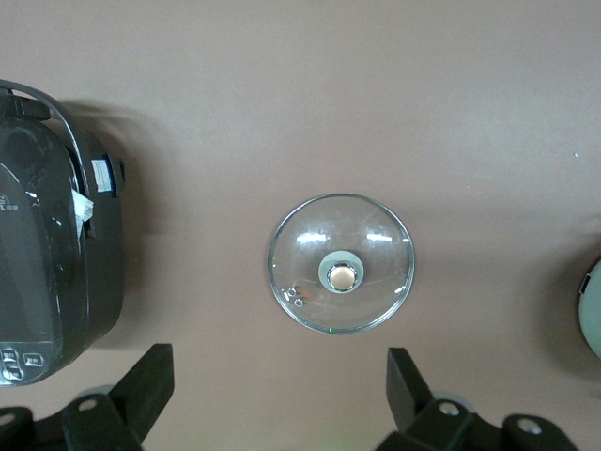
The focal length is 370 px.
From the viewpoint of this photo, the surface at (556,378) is 24.7 inches away.
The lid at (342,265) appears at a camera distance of 21.8 inches.
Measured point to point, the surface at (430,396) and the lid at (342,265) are 17.3 inches apart.
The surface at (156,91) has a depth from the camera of 22.3 inches.
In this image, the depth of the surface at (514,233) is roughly 23.1 inches.
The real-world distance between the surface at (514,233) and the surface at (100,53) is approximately 28.1 inches.
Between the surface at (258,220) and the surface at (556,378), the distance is 22.9 inches.
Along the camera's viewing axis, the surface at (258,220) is 23.6 inches out.
